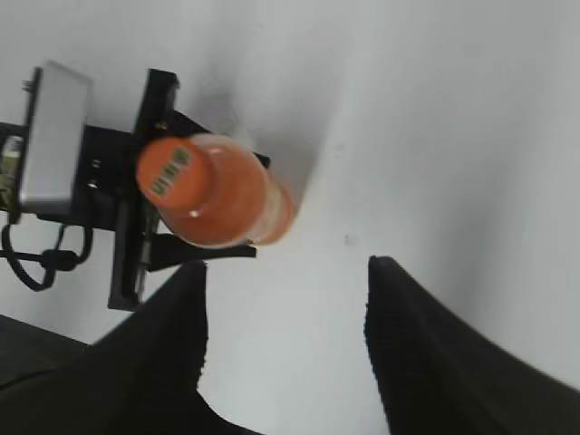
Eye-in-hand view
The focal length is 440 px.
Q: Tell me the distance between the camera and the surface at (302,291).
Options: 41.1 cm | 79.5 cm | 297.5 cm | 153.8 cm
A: 41.1 cm
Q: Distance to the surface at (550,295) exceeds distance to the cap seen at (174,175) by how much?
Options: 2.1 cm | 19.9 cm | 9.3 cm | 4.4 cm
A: 19.9 cm
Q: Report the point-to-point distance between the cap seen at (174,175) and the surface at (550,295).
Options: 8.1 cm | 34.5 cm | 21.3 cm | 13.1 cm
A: 34.5 cm
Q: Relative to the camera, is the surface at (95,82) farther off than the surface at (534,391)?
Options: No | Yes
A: Yes
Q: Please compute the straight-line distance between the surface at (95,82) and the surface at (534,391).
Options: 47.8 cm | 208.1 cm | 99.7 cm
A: 47.8 cm
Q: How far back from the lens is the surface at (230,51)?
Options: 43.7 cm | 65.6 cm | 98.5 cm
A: 43.7 cm
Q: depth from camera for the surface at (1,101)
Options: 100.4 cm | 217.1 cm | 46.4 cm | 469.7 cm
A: 46.4 cm
